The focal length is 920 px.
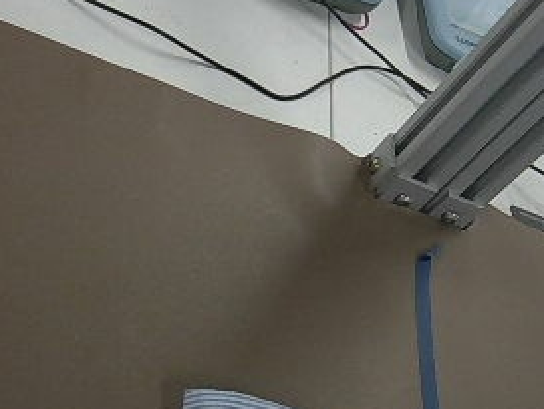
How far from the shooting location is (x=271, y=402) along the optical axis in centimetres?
40.3

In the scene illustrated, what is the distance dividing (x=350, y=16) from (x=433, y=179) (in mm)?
339

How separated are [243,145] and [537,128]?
0.503 feet

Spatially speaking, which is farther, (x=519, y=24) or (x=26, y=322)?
(x=519, y=24)

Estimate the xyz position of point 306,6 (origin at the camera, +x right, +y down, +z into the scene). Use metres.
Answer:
(0.030, -0.166, 0.789)

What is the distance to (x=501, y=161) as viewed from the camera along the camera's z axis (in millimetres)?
497

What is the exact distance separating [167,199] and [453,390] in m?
0.174

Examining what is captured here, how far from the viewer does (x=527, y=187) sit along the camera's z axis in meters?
0.776

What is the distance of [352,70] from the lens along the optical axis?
768 mm

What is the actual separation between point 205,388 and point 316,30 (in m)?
0.444

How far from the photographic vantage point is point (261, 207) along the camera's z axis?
0.476 meters

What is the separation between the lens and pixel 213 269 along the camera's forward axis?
438 millimetres

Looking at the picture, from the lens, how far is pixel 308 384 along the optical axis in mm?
425

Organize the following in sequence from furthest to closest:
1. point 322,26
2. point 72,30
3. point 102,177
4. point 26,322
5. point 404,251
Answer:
point 322,26
point 72,30
point 404,251
point 102,177
point 26,322

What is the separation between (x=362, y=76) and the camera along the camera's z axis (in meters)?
0.769

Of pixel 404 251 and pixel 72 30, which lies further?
pixel 72 30

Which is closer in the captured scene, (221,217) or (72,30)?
(221,217)

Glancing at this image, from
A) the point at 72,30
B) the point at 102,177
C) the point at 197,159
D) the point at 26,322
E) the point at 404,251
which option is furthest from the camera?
the point at 72,30

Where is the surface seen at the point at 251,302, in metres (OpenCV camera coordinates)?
(-0.010, 0.047, 0.437)

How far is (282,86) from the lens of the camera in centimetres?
71.3

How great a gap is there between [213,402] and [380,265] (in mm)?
141

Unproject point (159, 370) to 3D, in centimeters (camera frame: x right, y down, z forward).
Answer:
(-4.8, 7.1, 39.1)

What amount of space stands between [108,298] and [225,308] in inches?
2.22
